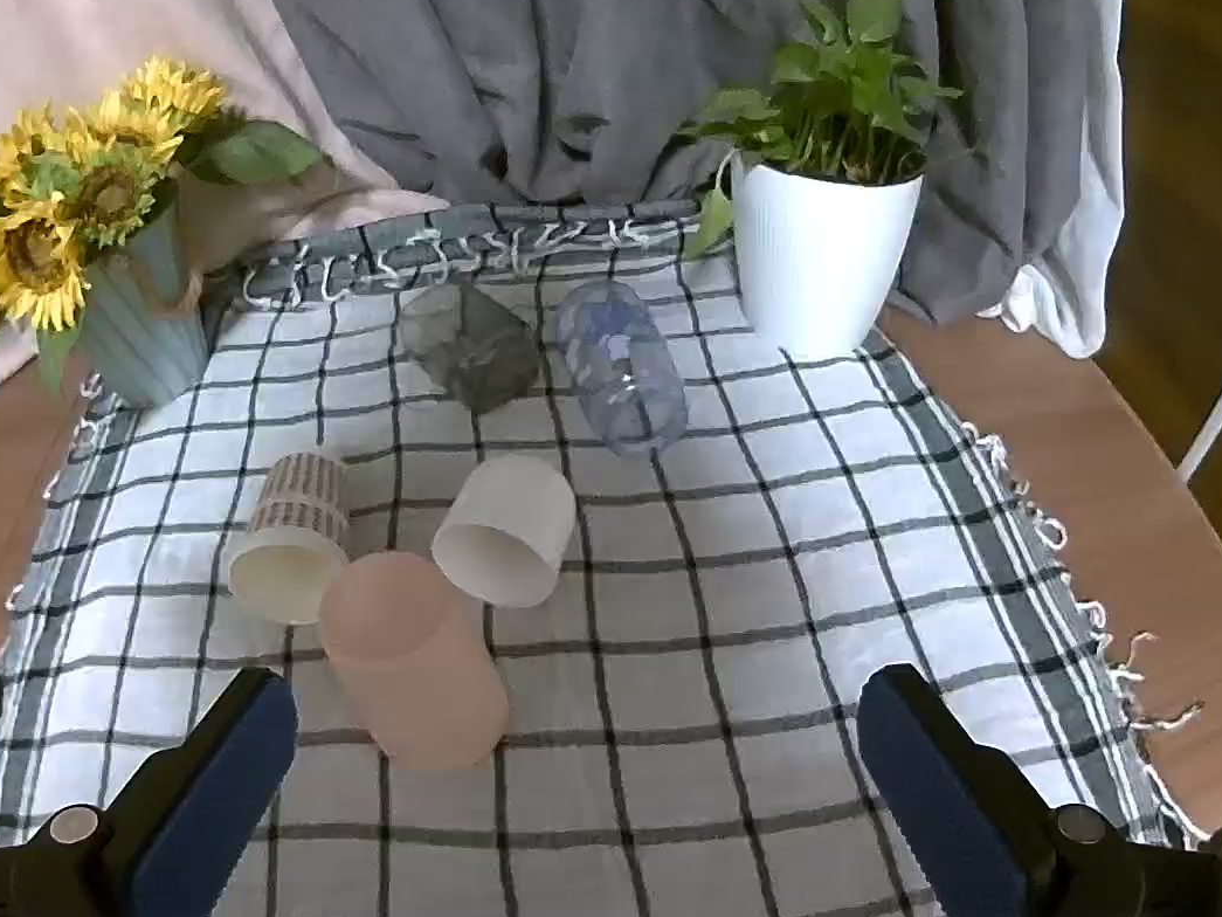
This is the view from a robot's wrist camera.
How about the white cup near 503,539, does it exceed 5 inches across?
nope
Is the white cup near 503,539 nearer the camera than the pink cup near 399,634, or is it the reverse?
I'd say the pink cup.
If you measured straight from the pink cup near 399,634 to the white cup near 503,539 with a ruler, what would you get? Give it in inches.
Roughly 4.3 inches.
